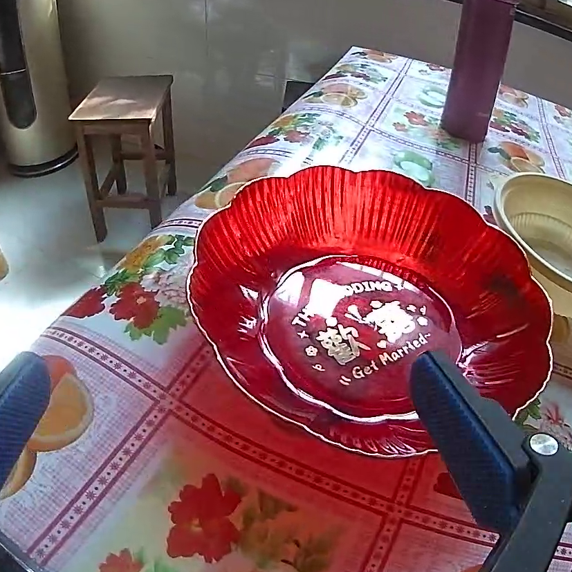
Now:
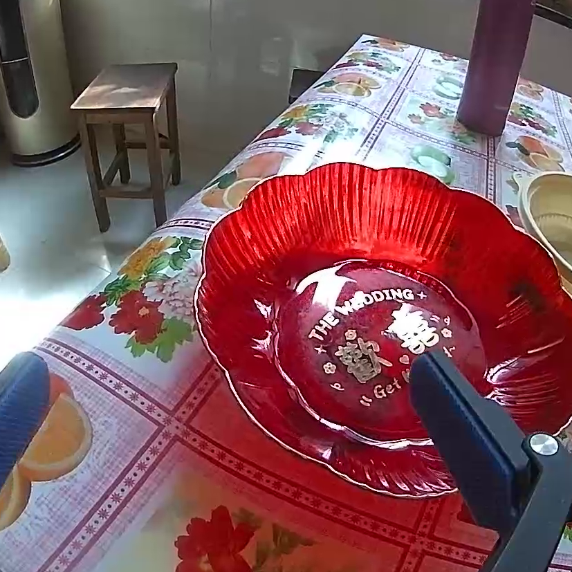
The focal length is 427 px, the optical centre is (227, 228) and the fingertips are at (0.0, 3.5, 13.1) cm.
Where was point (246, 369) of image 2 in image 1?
[234, 350]
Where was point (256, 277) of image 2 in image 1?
[244, 268]
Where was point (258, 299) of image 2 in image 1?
[245, 288]
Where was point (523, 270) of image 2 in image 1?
[494, 263]
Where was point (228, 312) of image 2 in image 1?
[218, 300]
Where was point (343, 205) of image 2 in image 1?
[325, 205]
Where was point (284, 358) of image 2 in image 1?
[269, 341]
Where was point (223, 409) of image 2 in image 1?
[213, 386]
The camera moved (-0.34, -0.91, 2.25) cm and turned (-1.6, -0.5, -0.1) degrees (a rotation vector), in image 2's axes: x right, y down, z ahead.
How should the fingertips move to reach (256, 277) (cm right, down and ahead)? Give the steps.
Match in image 1: (244, 268)
Lens distortion: small
With the camera's turn undone = (244, 268) rotated by (1.6, 0.5, 0.1) degrees = (248, 256)
Disparity in y = 256 - 277 = -21 px
Pixels from centre = 256 - 228 = 28 px
Depth = (focal length × move down - pixels from centre × move ahead) / disparity = (427 × (-0.91) - 28 × 2.25) / (-21) = (-388.57 - 63) / (-21) = -451.57 / (-21) = 21.5 cm
Right of the camera = (x - centre x) × depth / focal length = (256 - 227) × 21.5 / 427 = 1.5 cm
Down from the camera = (y - centre y) × depth / focal length = (277 - 228) × 21.5 / 427 = 2.5 cm
From the fingertips = (right, down, depth) - fingertips = (1.5, 2.5, 21.5) - (0.0, 3.5, 13.1) = (1.5, -1.0, 8.4) cm
Between the fingers? no
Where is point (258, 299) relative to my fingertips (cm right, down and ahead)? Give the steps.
Match in image 1: (245, 288)
Lens distortion: small
With the camera's turn undone = (245, 288) rotated by (1.6, 0.5, 0.1) degrees = (249, 276)
Disparity in y = 276 - 299 = -23 px
Pixels from centre = 276 - 228 = 48 px
Depth = (focal length × move down - pixels from centre × move ahead) / disparity = (427 × (-0.91) - 48 × 2.25) / (-23) = (-388.57 - 108) / (-23) = -496.57 / (-23) = 21.6 cm
Right of the camera = (x - centre x) × depth / focal length = (258 - 227) × 21.6 / 427 = 1.6 cm
Down from the camera = (y - centre y) × depth / focal length = (299 - 228) × 21.6 / 427 = 3.6 cm
From the fingertips = (right, down, depth) - fingertips = (1.6, 3.6, 21.6) - (0.0, 3.5, 13.1) = (1.6, 0.1, 8.5) cm
Between the fingers? no
